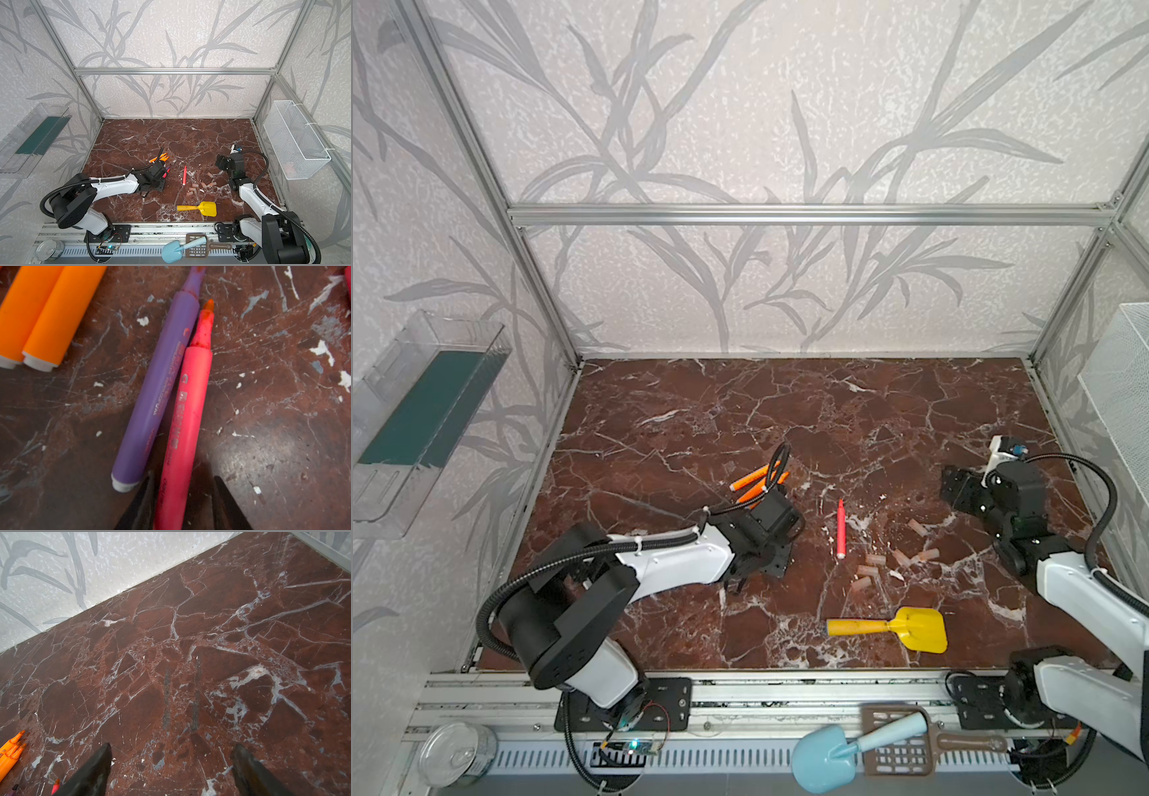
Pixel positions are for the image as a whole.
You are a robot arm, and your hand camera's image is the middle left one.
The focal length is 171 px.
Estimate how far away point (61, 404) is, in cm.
9.5
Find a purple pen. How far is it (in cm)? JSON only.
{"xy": [162, 385], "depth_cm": 8.6}
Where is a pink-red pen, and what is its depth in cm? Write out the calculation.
Pixel: (185, 409)
Edges: (172, 418), (200, 424)
Apparent span = √((200 - 172)² + (424 - 418)²) = 29 px
Real span ≈ 1.4 cm
Distance = focal length × real span / apparent span = 171 × 1.4 / 29 = 8.3 cm
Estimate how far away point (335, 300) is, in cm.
10.4
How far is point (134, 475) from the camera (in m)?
0.085
